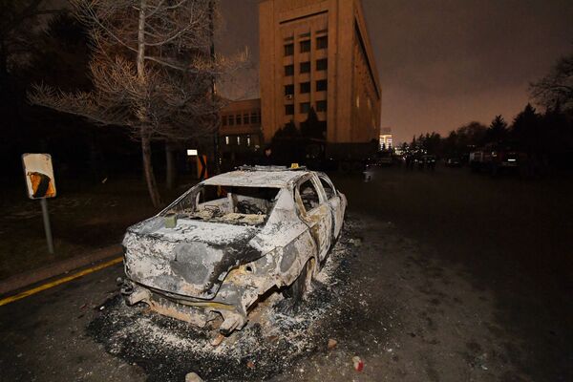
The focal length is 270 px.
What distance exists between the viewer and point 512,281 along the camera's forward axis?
413cm

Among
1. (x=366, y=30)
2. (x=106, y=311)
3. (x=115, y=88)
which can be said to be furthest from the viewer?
(x=366, y=30)

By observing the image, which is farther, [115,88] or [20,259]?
[115,88]

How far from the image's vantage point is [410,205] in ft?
32.7

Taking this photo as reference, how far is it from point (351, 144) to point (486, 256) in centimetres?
2618

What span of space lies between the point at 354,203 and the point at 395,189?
5.07m

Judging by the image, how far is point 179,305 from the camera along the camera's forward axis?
2762 mm

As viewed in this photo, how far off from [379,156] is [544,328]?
38.0m

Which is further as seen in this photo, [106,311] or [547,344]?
[106,311]

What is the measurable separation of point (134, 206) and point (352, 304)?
8063 millimetres

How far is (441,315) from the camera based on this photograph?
3.26 metres

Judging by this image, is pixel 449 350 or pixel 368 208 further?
pixel 368 208

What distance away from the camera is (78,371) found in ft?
7.95

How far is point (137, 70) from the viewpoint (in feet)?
24.8

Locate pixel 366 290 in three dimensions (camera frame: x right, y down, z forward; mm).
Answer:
(1120, 1402, 3846)

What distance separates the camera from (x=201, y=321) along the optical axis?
8.63ft

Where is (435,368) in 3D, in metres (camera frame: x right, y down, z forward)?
(1.33, 1.59, 2.45)

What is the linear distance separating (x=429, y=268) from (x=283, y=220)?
9.96 feet

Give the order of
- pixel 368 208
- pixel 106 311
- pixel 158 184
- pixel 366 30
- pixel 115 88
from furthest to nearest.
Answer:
pixel 366 30 → pixel 158 184 → pixel 368 208 → pixel 115 88 → pixel 106 311

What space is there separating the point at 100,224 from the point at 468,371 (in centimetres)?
774

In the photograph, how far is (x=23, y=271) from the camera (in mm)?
4215

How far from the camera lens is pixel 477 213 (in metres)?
8.59

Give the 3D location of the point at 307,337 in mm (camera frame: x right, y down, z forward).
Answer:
(224, 1526, 2850)
